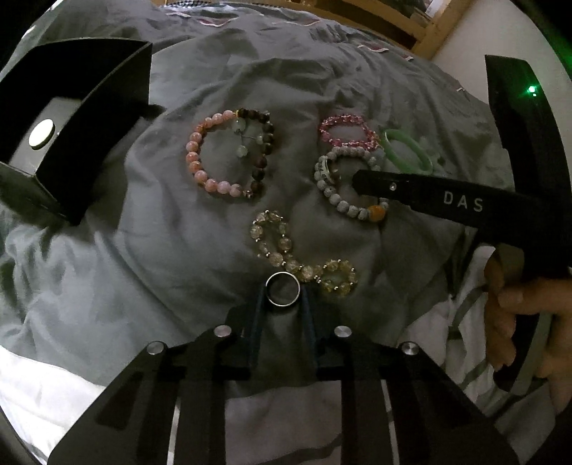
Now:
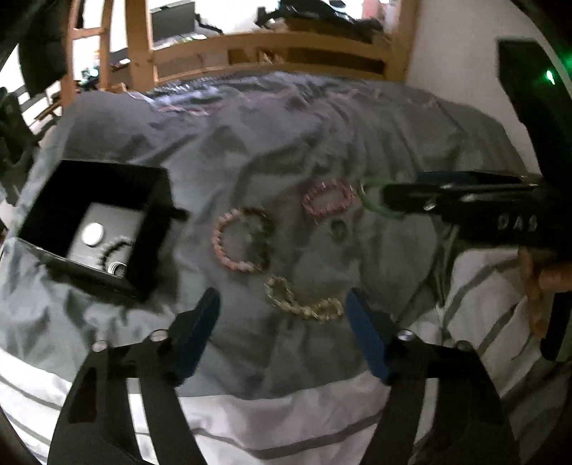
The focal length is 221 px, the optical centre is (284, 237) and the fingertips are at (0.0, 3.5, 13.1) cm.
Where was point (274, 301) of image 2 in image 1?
[261, 249]
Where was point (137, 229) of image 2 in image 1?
[73, 113]
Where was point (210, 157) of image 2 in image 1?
[208, 56]
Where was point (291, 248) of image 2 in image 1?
[297, 177]
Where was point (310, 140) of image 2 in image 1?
[335, 68]
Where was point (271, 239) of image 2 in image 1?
[272, 157]
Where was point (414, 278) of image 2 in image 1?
[436, 258]
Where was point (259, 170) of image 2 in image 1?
[270, 76]
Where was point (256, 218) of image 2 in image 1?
[257, 125]
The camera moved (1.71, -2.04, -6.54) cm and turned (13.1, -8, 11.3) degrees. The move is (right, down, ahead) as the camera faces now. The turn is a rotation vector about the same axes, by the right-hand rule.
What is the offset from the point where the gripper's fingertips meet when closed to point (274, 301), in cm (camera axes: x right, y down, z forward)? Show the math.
Match in image 1: (261, 249)
Lens distortion: small
With the camera's turn undone = (261, 249) rotated by (-13.1, 8, -11.3) degrees = (300, 302)
Disparity in x = 300 − 274 = 26 px
Pixels from centre = 300 − 284 = 16 px
Depth = (focal length × move right − pixels from centre × move ahead) ÷ disparity = (221 × 1.71 − 16 × (-6.54)) ÷ 26 = (377.91 − (-104.64)) ÷ 26 = 482.55 ÷ 26 = 18.6 cm
Right of the camera = (x − centre x) × depth ÷ focal length = (274 − 284) × 18.6 ÷ 221 = -0.8 cm
Down from the camera = (y − centre y) × depth ÷ focal length = (301 − 237) × 18.6 ÷ 221 = 5.4 cm
Offset = (right, down, depth) − fingertips = (-0.8, 5.4, 18.6) − (0.0, 3.5, 13.1) = (-0.8, 1.9, 5.5) cm
Would the fingertips close on that exact spot? no
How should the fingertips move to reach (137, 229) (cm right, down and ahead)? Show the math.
Match in image 1: (73, 113)
Lens distortion: too large to triangulate
Estimated depth ≈ 14.7 cm
Right of the camera ≈ -11.6 cm
Down from the camera ≈ -0.7 cm
Offset = (right, down, depth) − fingertips = (-11.6, -0.7, 14.7) − (0.0, 3.5, 13.1) = (-11.6, -4.2, 1.6) cm
Would the fingertips close on that exact spot? no
